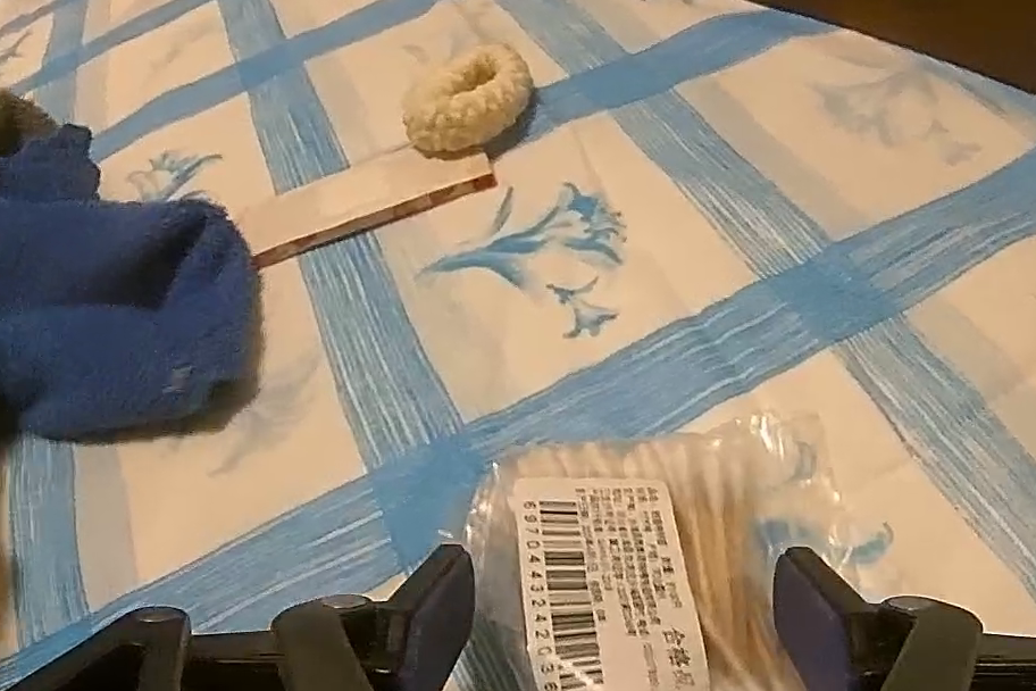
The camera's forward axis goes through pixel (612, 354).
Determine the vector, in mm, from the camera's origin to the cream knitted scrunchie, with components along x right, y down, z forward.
-49, -82, 259

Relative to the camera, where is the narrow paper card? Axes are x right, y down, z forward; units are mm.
-81, -47, 255

